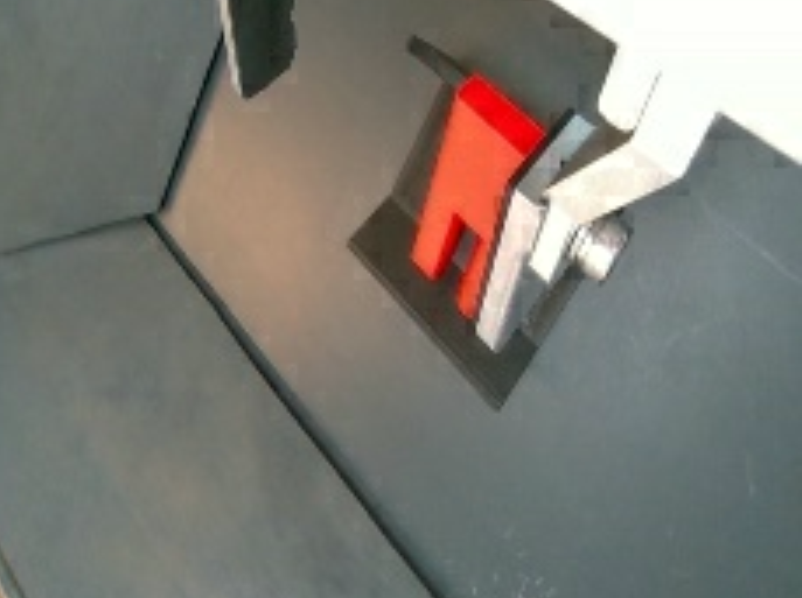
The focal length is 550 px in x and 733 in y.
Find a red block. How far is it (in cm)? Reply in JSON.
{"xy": [488, 138], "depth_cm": 25.9}
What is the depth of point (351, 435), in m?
0.404
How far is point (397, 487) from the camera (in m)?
0.390
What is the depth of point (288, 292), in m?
0.419
